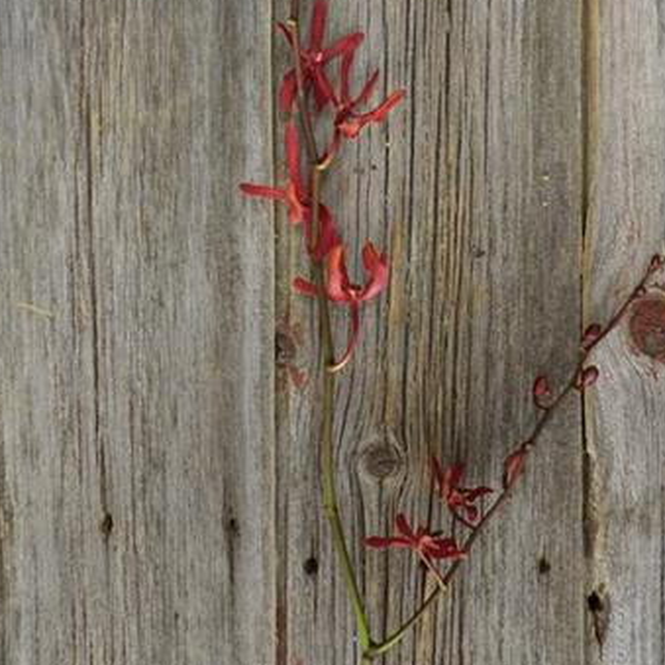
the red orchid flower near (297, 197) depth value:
104.6 cm
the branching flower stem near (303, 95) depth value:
106.2 cm
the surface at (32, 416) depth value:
109.1 cm
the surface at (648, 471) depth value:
109.1 cm
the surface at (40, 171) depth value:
108.9 cm
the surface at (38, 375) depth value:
109.1 cm
